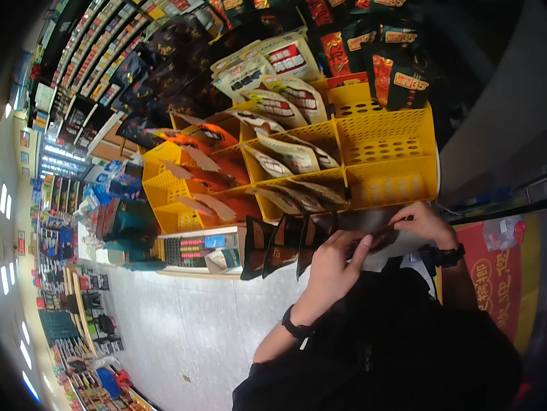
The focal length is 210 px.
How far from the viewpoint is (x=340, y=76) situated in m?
0.432

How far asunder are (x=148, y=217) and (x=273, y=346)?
0.728 metres

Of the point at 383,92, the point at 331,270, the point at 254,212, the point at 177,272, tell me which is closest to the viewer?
the point at 331,270

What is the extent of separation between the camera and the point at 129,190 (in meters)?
0.770

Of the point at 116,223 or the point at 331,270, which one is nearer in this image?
the point at 331,270

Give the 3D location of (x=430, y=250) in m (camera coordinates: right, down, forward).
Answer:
(0.324, 0.095, 0.341)

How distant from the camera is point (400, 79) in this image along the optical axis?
0.322 meters

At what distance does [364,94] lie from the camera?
535 mm

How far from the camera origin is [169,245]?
77.6 centimetres

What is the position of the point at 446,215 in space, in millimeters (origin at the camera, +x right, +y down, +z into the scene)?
(1087, 64, 993)

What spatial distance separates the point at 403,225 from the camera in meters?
0.372

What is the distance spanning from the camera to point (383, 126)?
0.476 meters

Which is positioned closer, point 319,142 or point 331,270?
point 331,270

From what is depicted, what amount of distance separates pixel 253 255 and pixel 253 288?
126.9 cm

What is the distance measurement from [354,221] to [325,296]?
1.216ft

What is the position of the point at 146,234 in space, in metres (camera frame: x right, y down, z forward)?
(-0.569, 0.123, 0.806)

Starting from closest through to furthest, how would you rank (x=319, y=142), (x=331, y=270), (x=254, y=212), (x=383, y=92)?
(x=331, y=270)
(x=383, y=92)
(x=319, y=142)
(x=254, y=212)

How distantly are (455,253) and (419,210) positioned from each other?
121 millimetres

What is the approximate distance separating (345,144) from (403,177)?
0.214 meters

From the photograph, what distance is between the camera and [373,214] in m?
0.583

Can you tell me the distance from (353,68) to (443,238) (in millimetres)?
436

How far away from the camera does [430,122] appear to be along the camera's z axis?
0.384m

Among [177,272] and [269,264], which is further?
[177,272]
